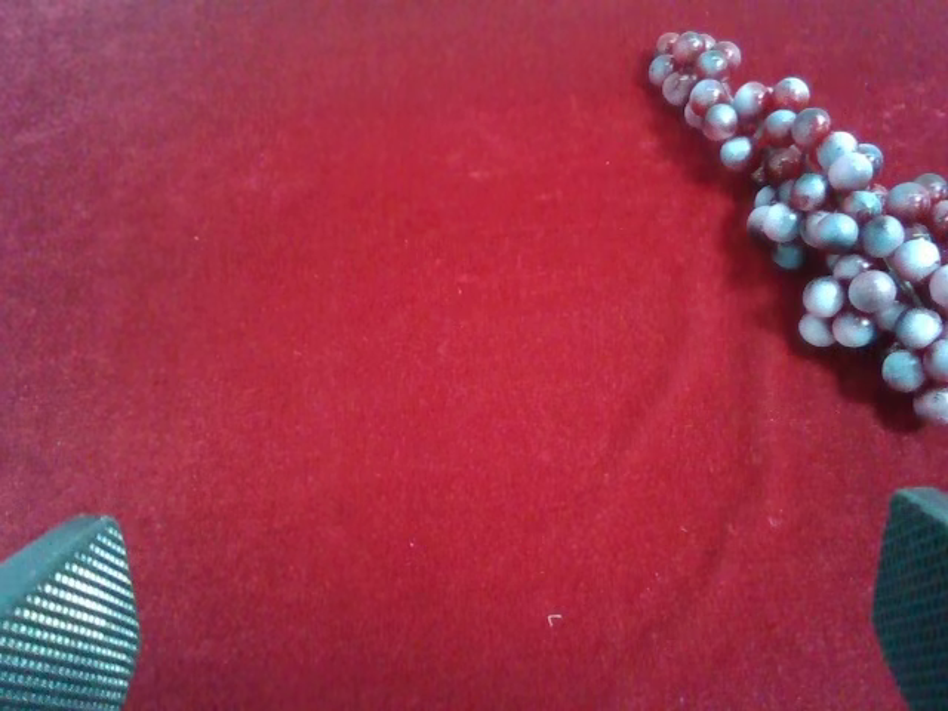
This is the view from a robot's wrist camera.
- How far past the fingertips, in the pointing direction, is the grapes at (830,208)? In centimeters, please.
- 31.4 centimeters
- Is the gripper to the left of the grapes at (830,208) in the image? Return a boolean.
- true
